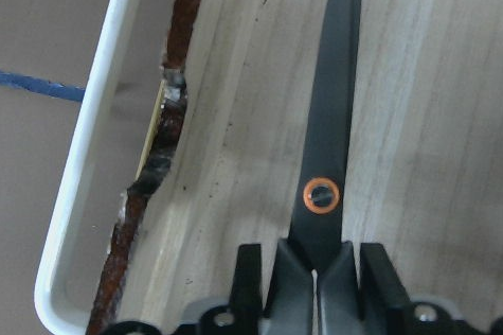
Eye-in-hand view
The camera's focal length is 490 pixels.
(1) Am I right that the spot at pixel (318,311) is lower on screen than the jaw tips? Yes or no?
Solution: Yes.
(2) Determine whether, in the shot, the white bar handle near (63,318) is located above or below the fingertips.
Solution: The white bar handle near (63,318) appears below the fingertips in the shot.
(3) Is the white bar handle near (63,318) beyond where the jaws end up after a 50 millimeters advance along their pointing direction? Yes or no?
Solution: no
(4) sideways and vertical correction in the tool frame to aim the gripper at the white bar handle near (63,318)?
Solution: Move the gripper 0.094 meters left and 0.030 meters down.
